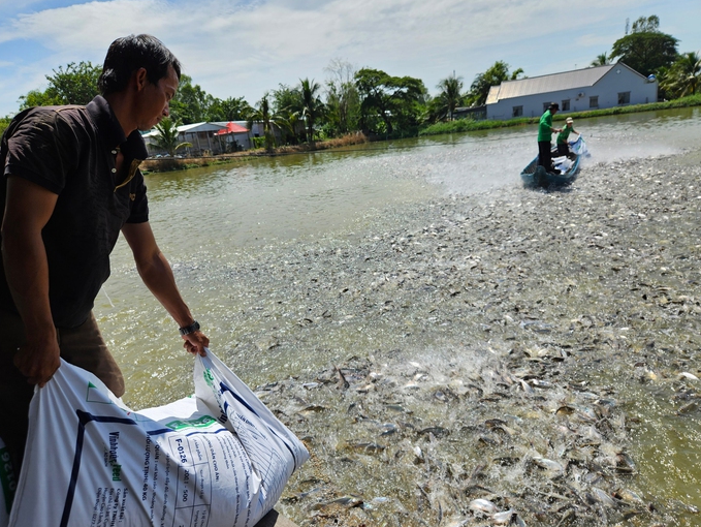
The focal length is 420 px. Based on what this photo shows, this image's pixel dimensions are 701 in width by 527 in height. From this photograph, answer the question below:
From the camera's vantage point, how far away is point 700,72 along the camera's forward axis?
5475 cm

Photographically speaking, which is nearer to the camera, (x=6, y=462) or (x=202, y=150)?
(x=6, y=462)

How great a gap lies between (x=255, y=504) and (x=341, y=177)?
2287cm

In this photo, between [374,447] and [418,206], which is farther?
[418,206]

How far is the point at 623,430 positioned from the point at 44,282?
419cm

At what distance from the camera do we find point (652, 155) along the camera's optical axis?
17.5m

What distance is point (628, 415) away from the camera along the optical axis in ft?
12.0

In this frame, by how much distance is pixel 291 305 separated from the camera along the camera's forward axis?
275 inches

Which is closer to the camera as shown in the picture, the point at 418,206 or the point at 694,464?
the point at 694,464

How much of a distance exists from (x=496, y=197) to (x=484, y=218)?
3.01 metres

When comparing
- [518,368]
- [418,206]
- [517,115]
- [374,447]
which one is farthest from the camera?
[517,115]

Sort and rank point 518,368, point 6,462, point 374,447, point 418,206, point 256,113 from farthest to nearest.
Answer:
1. point 256,113
2. point 418,206
3. point 518,368
4. point 374,447
5. point 6,462

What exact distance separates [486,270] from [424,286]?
3.95ft

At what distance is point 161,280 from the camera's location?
9.30 feet

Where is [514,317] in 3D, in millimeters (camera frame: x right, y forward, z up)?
(2200, 5583, -726)

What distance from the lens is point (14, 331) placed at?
6.41 feet

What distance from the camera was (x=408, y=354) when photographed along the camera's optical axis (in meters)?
5.07

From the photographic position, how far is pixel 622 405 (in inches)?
149

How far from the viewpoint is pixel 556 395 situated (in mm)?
3974

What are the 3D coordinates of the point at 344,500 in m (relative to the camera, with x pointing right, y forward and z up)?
(-0.04, 3.02, -1.72)

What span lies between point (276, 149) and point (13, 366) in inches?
2131

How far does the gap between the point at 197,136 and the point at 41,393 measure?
6233 cm

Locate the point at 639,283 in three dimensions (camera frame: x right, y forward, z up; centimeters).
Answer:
(417, 601, -29)
